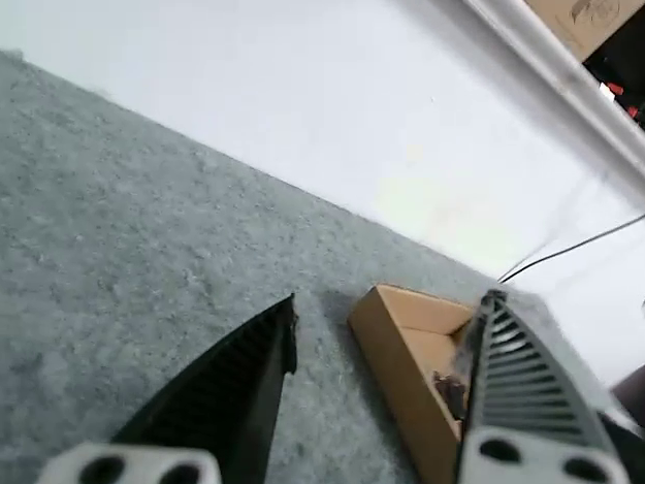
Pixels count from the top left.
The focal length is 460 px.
[request] the depth at the surface at <475, 221>? Roughly is fine.
[reply] 62 centimeters.
[request] What depth does the camera see the surface at <123, 292> at? Roughly is fine.
[reply] 26 centimeters.
[request] For my depth test, please say which of the surface at <131, 41> and the surface at <465, 301> is the farther object.
[reply] The surface at <465, 301>.
